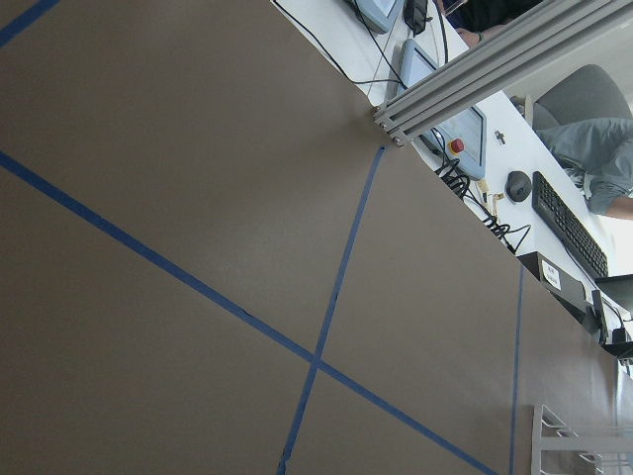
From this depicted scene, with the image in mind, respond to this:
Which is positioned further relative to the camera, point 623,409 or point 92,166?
point 623,409

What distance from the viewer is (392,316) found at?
0.592 m

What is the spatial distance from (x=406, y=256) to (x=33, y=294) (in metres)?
0.456

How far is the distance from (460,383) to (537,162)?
95.9cm

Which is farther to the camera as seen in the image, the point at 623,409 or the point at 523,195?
the point at 523,195

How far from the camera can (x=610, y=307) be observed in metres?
1.405

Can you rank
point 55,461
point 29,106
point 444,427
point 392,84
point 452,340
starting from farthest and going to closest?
point 392,84 → point 452,340 → point 444,427 → point 29,106 → point 55,461

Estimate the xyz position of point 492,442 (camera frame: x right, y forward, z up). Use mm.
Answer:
(249, 654, -289)

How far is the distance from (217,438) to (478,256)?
21.44 inches

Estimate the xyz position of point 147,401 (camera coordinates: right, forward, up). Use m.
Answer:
(-0.136, 0.368, -0.129)

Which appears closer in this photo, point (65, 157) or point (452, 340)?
point (65, 157)

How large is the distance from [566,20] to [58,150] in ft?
1.730

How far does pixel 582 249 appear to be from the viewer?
1.365 m

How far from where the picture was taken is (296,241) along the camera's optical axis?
1.710ft

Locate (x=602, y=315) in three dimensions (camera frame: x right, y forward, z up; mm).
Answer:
(762, 1222, -200)

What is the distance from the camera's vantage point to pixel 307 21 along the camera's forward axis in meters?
0.831

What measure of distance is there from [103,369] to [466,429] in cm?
48.3

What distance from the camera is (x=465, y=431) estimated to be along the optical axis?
2.038 ft

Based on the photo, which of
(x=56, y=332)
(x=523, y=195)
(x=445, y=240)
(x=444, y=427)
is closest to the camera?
(x=56, y=332)

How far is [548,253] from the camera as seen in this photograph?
1.238 metres

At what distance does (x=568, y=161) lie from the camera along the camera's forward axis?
5.737ft

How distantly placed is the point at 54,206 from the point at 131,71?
160mm

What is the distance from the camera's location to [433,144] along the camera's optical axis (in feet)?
3.132
